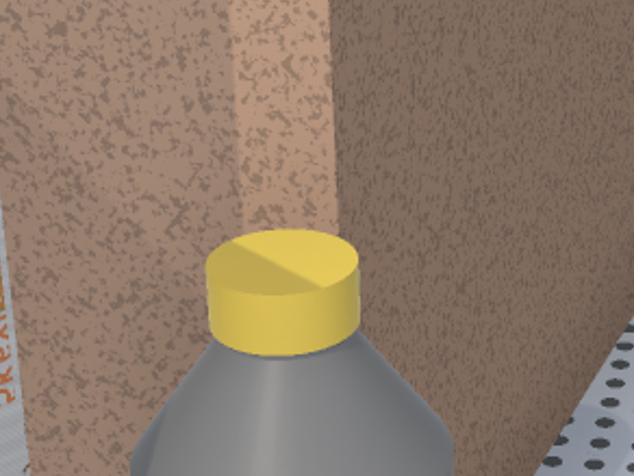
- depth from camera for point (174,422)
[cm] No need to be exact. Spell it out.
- forty-seven centimetres
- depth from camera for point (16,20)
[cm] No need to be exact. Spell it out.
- fifty centimetres
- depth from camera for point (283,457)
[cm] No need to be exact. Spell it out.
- forty-five centimetres
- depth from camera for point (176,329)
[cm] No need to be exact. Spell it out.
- fifty-two centimetres
